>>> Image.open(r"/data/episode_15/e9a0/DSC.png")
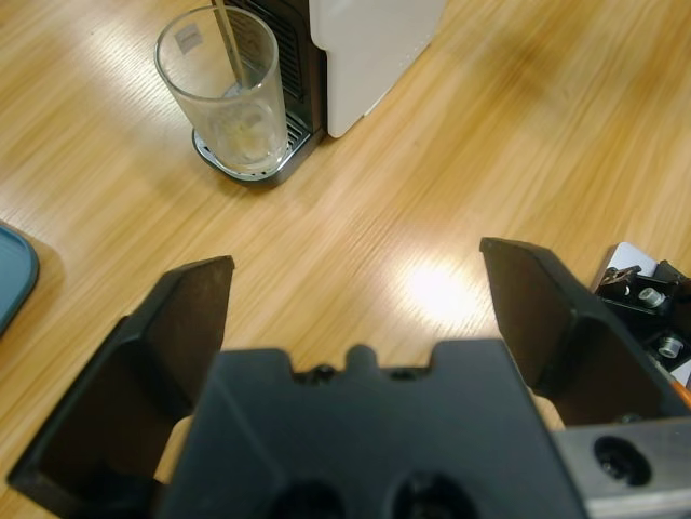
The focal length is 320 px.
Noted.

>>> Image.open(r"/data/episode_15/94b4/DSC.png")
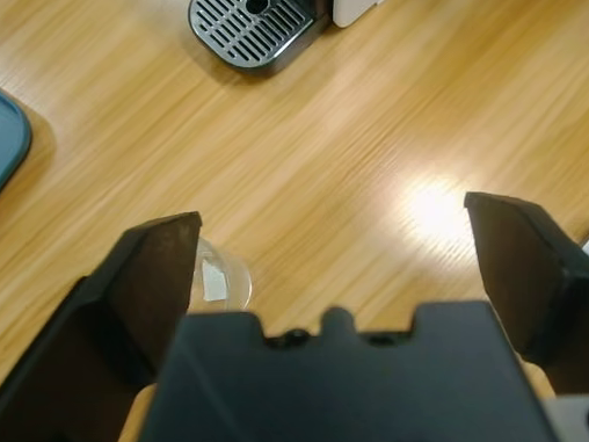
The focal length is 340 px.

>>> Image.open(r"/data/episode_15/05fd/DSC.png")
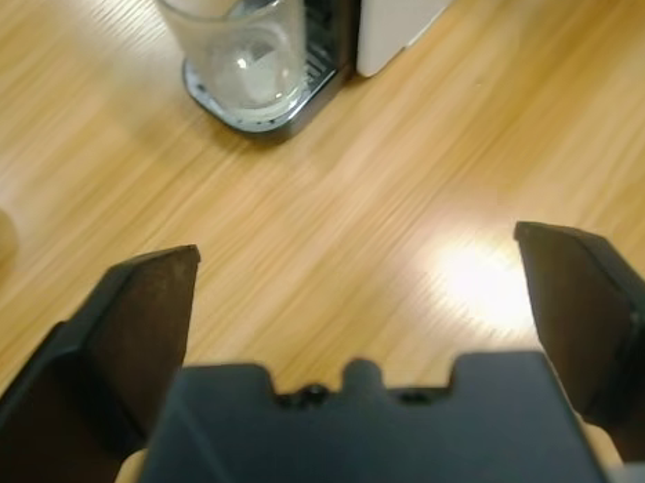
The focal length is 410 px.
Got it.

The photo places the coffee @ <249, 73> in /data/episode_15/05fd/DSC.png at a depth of 9.0 inches.
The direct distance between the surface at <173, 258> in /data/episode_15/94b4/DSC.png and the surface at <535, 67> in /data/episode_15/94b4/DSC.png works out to 13.6 inches.
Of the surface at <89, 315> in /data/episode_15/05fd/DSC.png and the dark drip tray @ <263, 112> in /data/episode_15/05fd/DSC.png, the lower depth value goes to the surface at <89, 315> in /data/episode_15/05fd/DSC.png.
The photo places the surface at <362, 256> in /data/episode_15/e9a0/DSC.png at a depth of 11.2 inches.
